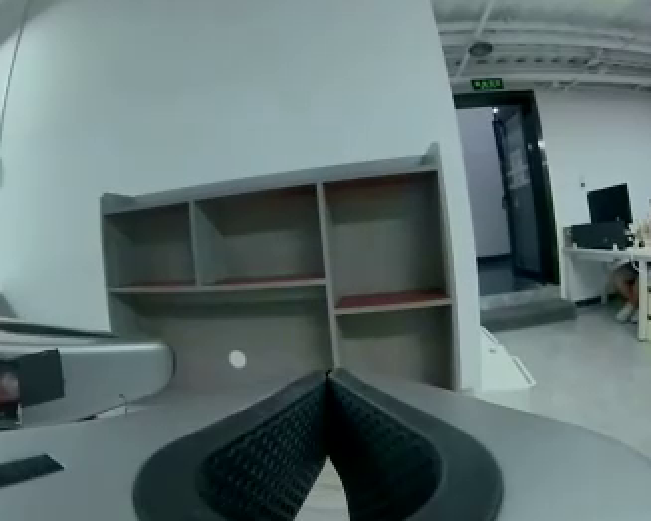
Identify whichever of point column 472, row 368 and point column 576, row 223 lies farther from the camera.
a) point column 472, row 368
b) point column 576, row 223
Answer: b
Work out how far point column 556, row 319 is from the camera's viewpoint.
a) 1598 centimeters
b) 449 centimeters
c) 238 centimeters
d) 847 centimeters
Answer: c
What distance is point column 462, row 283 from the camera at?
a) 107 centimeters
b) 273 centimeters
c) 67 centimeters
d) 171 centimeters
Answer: c
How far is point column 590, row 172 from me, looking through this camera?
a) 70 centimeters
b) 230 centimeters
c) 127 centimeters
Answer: b
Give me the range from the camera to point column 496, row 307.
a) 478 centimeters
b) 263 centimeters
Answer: b
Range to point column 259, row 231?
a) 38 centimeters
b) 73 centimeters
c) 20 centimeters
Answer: b
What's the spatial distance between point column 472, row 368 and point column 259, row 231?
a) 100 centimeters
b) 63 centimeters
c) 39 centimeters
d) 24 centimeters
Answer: b
